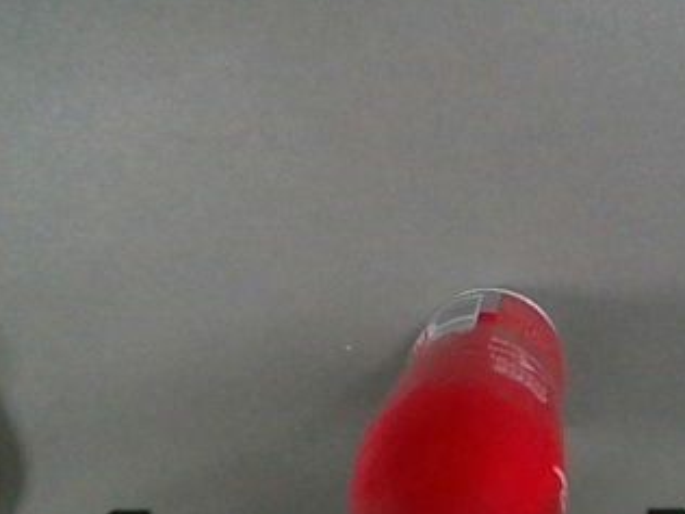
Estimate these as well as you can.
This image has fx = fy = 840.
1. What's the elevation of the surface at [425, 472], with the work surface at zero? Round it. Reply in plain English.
Its height is 13 centimetres.
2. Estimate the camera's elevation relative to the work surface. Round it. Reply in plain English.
It's 29 centimetres up.
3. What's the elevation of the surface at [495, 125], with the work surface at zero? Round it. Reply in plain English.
It's 0 centimetres up.
